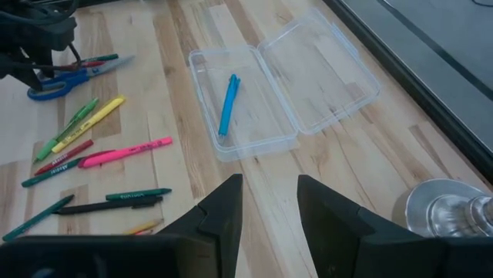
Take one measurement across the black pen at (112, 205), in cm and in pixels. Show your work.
Real size ≈ 14.2 cm
Endpoints: (55, 213), (162, 199)
Size in pixels = sqrt((162 - 55)^2 + (213 - 199)^2) = 108 px
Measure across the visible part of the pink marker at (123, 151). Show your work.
Real size ≈ 13.7 cm
Endpoints: (78, 164), (171, 138)
Size in pixels = sqrt((171 - 78)^2 + (164 - 138)^2) = 97 px
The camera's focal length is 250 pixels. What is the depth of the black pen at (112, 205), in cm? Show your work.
Distance = focal length * real size / size in pixels = 250 * 14.2 / 108 = 32.9 cm
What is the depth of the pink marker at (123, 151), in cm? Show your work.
Distance = focal length * real size / size in pixels = 250 * 13.7 / 97 = 35.3 cm
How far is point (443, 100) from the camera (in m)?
0.418
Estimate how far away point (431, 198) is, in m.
0.307
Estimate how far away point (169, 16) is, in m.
0.572
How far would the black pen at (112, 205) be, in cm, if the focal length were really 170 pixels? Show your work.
Distance = focal length * real size / size in pixels = 170 * 14.2 / 108 = 22.4 cm
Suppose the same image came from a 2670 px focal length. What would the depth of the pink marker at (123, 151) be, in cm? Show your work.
Distance = focal length * real size / size in pixels = 2670 * 13.7 / 97 = 377.1 cm
